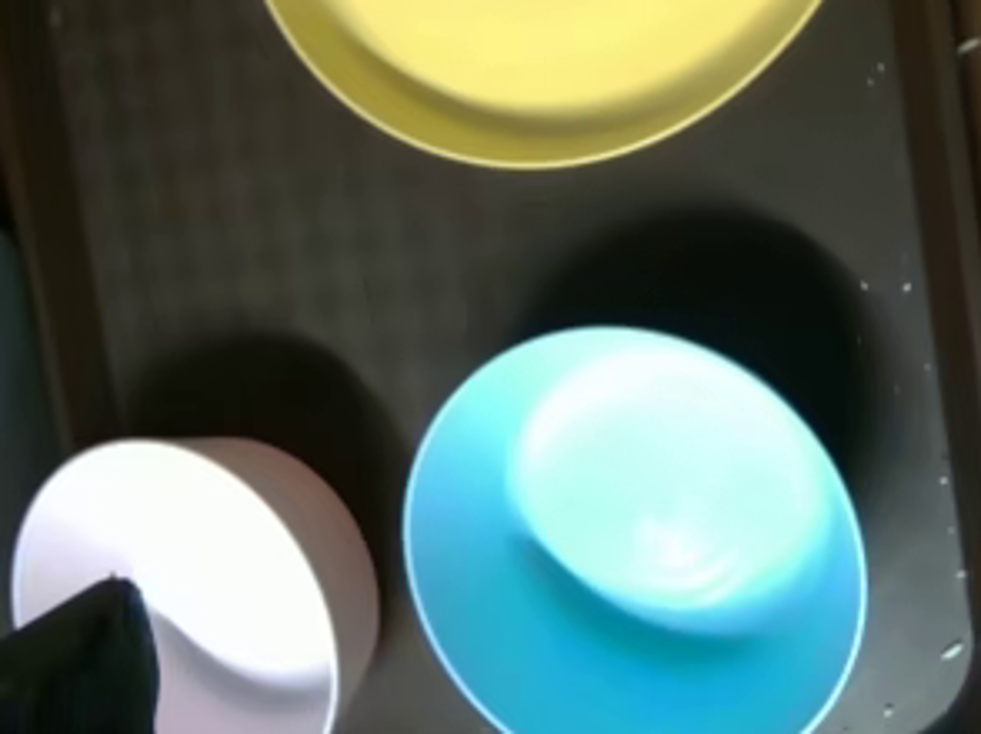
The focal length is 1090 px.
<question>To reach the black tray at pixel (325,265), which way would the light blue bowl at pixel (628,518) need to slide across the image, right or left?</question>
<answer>Left</answer>
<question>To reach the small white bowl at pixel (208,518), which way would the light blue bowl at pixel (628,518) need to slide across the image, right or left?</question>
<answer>Left</answer>
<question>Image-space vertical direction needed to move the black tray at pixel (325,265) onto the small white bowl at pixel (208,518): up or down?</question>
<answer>Down</answer>
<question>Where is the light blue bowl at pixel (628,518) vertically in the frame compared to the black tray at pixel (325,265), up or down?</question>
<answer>Down</answer>
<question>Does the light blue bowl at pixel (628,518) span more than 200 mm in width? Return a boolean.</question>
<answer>False</answer>
